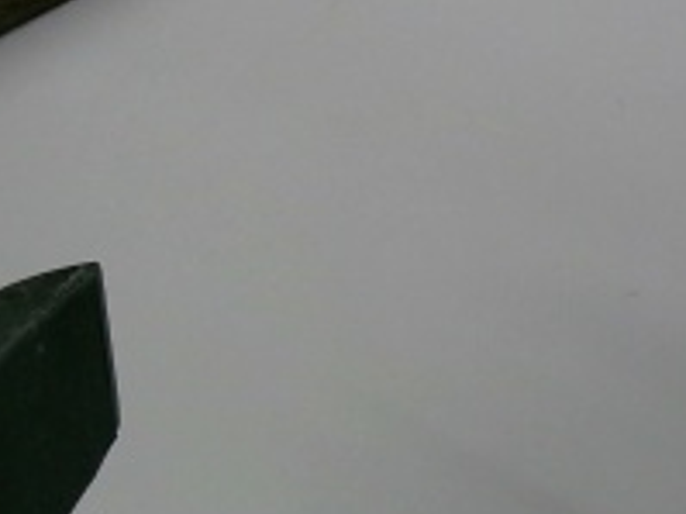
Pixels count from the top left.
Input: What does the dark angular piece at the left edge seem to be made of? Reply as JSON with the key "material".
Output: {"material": "probably plastic or rubber"}
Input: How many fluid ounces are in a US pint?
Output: There are 16 US fluid ounces in a US pint.
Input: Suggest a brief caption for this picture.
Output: Gripper tip over a bare surface
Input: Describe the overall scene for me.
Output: The view is mostly a plain, pale grey surface with almost nothing on it. A dark, angular piece, likely part of the gripper, juts in from the left, and a small bit of something brownish shows in the top left corner.
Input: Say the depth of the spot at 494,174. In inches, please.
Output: 12.0 inches
